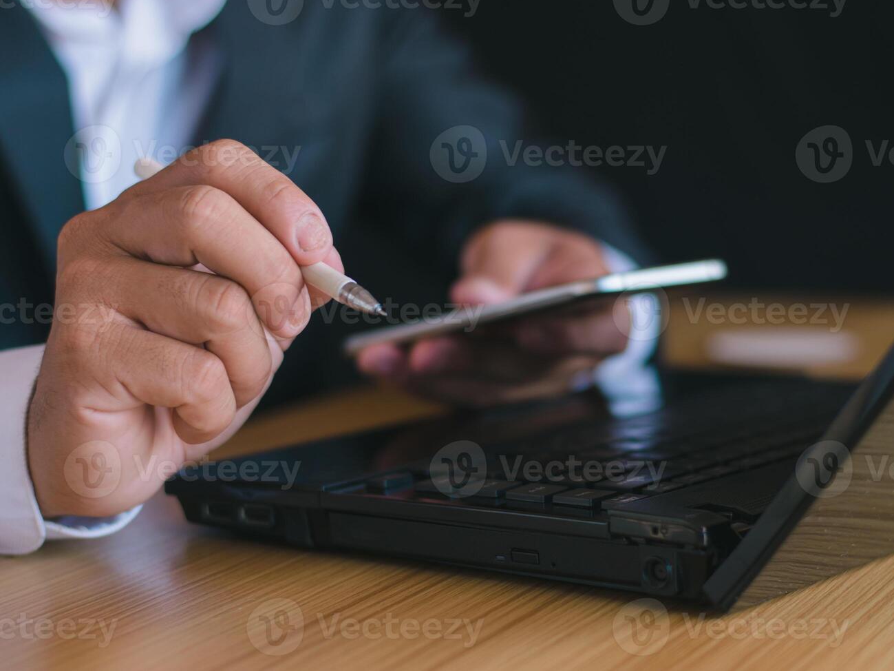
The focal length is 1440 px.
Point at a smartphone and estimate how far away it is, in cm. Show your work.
Pixel: (544, 302)
Edges: (344, 344), (723, 262)
Apparent size = √((723 − 344)² + (344 − 262)²) = 388 px
Physical size ≈ 17.6 cm
Distance from the camera = focal length × physical size / apparent size = 1440 × 17.6 / 388 = 65.3 cm
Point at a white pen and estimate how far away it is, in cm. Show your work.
Pixel: (310, 273)
Edges: (135, 162), (385, 316)
Apparent size = √((385 − 135)² + (316 − 162)²) = 294 px
Physical size ≈ 10.1 cm
Distance from the camera = focal length × physical size / apparent size = 1440 × 10.1 / 294 = 49.5 cm
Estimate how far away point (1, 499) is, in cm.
53.5
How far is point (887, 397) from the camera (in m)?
0.405
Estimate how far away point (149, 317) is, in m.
0.507
